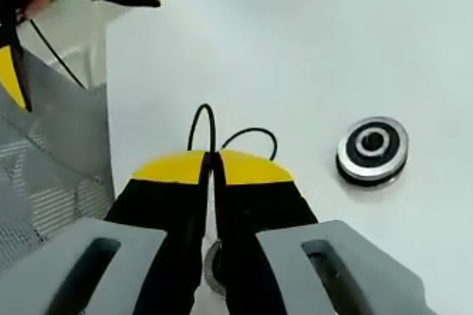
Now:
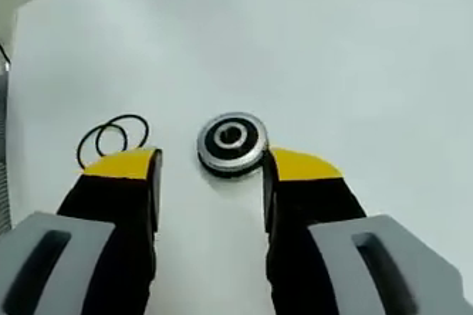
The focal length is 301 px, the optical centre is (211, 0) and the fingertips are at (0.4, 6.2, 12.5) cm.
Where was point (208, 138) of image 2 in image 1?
[349, 146]
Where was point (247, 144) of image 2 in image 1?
[390, 150]
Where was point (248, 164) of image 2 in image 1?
[391, 171]
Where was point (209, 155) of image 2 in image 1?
[351, 164]
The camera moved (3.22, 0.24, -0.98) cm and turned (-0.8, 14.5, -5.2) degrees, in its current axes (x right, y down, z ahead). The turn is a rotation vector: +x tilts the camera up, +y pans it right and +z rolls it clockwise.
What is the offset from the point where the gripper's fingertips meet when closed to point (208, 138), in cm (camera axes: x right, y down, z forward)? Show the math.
Same point in image 1: (349, 146)
Lens distortion: too large to triangulate
Depth ≈ 16.3 cm
Right of the camera ≈ -0.2 cm
Down from the camera ≈ 8.1 cm
From the fingertips = (right, down, depth) − fingertips = (-0.2, 8.1, 16.3) − (0.4, 6.2, 12.5) = (-0.6, 1.9, 3.8) cm
Between the fingers? no
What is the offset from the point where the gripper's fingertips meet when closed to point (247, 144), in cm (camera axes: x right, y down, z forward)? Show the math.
Same point in image 1: (390, 150)
Lens distortion: too large to triangulate
Depth ≈ 15.4 cm
Right of the camera ≈ 2.0 cm
Down from the camera ≈ 8.0 cm
From the fingertips = (right, down, depth) − fingertips = (2.0, 8.0, 15.4) − (0.4, 6.2, 12.5) = (1.6, 1.8, 2.9) cm
Between the fingers? no
